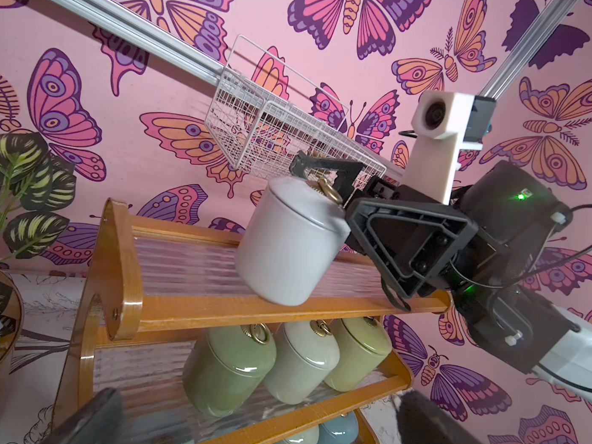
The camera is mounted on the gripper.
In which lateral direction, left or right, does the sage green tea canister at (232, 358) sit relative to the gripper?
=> Left.
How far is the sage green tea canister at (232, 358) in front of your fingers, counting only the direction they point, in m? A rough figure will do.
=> 0.12 m.
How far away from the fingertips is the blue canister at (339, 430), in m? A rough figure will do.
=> 0.40 m.
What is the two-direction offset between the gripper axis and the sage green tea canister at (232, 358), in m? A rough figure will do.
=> Left by 0.03 m, down by 0.11 m.
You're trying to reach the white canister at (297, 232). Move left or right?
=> Right.
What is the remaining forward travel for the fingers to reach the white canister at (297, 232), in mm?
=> 121 mm.
